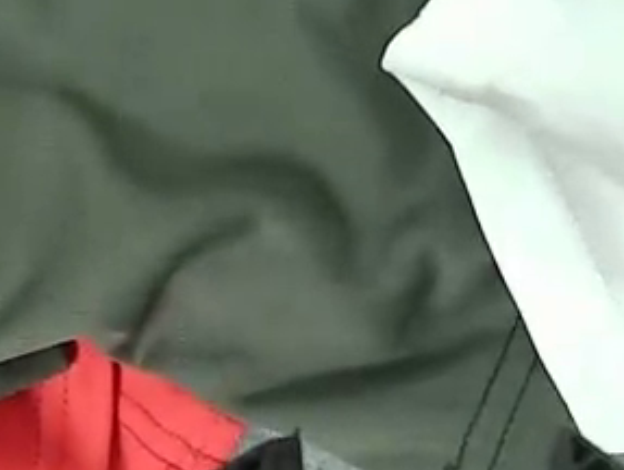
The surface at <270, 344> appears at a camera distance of 8.3 inches.
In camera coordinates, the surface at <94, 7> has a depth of 8.5 inches.
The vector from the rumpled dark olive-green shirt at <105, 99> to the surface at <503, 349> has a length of 4.0 inches.
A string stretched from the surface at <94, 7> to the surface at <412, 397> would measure 4.2 inches.
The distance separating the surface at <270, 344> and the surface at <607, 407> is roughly 2.8 inches.
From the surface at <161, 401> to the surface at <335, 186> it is 2.5 inches.
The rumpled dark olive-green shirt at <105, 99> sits 8.5 inches from the camera.
